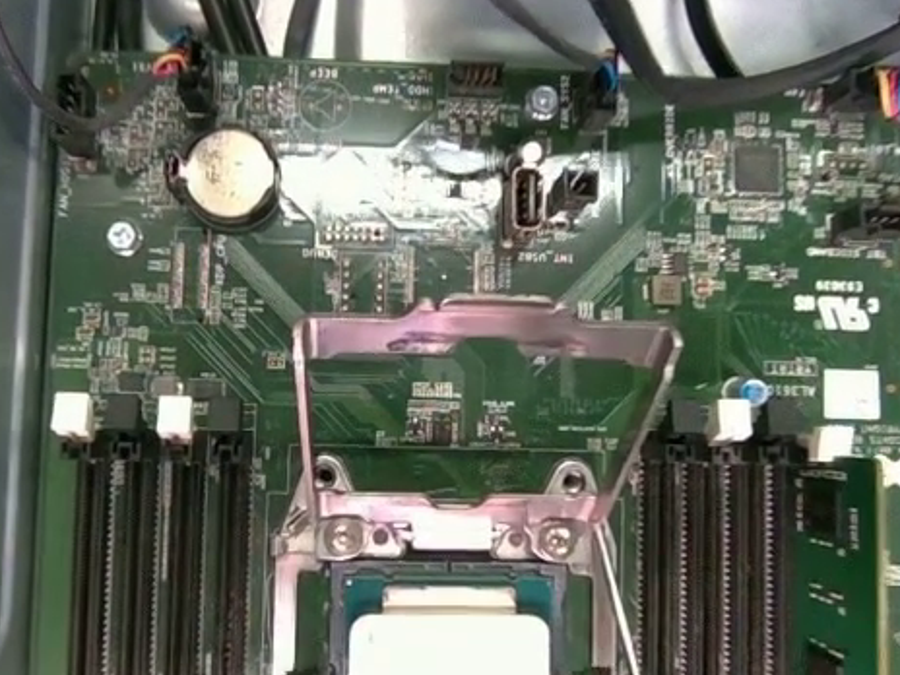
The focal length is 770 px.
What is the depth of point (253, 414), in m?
0.173
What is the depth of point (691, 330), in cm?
17.9
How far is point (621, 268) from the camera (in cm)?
17.9
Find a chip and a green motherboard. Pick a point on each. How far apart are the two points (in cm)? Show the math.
Chip: at (757, 163), depth ≈ 18.2 cm
Green motherboard: at (821, 253), depth ≈ 18.2 cm
Offset across the image ≈ 2.6 cm
Depth offset = 18.2 − 18.2 = 0.0 cm
Straight-line distance = √(offset across the image² + depth offset²) = √(2.6² + 0.0²) = 2.6 cm
